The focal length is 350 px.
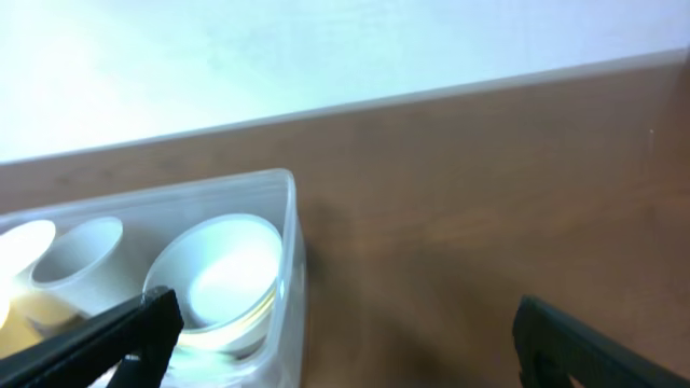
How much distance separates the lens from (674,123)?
0.437m

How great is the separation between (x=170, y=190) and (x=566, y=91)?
0.577 metres

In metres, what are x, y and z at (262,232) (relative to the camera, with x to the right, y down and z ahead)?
(-0.073, 0.036, 0.321)

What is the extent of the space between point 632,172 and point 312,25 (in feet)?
1.521

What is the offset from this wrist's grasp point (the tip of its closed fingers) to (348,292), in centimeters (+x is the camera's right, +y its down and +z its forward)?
(0.7, 5.9, 23.4)

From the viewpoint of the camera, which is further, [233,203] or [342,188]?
[342,188]

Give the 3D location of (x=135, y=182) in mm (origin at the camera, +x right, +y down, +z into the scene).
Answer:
(-327, -16, 551)

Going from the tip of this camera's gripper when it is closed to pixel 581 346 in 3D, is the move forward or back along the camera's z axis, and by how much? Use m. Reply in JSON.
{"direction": "back", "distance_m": 0.026}

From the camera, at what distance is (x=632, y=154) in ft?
1.333

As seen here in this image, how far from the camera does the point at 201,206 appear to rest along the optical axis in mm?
338

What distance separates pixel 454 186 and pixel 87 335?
39.6 centimetres

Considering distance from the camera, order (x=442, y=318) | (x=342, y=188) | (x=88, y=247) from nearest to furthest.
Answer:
1. (x=442, y=318)
2. (x=88, y=247)
3. (x=342, y=188)

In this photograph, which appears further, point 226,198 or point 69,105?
point 69,105

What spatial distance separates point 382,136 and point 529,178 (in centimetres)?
21.3

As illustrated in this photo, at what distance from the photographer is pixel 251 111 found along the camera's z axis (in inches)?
24.54

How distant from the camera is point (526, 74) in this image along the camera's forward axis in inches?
23.77

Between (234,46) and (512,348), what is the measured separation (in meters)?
0.544

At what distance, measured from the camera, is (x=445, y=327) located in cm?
28.6

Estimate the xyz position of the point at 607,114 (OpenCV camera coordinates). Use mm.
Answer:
(365, -107, 475)

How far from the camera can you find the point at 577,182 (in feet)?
1.268

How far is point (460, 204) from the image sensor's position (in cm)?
39.3

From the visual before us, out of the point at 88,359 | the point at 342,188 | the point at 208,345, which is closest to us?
the point at 88,359

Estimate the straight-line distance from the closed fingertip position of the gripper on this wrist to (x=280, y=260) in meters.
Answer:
0.159

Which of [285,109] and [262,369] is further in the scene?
[285,109]

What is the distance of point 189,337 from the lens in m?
0.255

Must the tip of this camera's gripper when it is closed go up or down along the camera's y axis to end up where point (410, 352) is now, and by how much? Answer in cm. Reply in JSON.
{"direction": "down", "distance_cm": 9.2}

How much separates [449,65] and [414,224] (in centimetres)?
33.9
